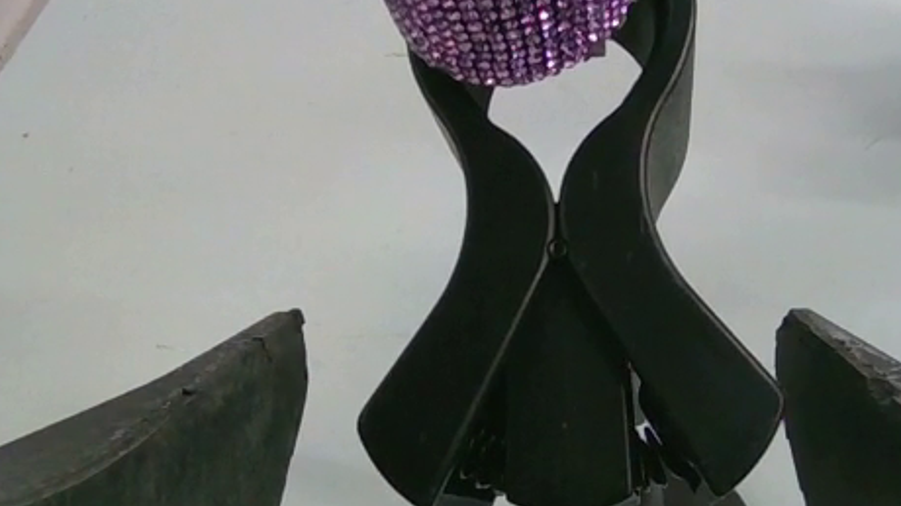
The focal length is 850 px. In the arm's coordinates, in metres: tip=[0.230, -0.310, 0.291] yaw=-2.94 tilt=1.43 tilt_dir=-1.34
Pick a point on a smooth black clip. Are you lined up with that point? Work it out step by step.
Smooth black clip: pixel (576, 285)
Where the gripper would land, going straight down: (539, 333)
Offset right in the picture ≈ 0.012 m
Offset up in the picture ≈ -0.012 m (as if seen from straight overhead; perspective puts the point's pixel above the landing spot)
Picture right, in the arm's axes = (cos(yaw), sin(yaw)) = (cos(-2.94), sin(-2.94)) = (-0.980, -0.200)
Picture up, in the arm's axes = (-sin(yaw), cos(yaw)) = (0.200, -0.980)
Move = offset right · picture right + offset up · picture up = 0.012 · (-0.980, -0.200) + (-0.012) · (0.200, -0.980) = (-0.014, 0.009) m
Target = tip + move = (0.230, -0.310) + (-0.014, 0.009) = (0.216, -0.301) m
Distance to move = √((-0.014)² + 0.009²) = 0.017 m
Lined up (within 0.02 m)? 0.017 < 0.02, so yes
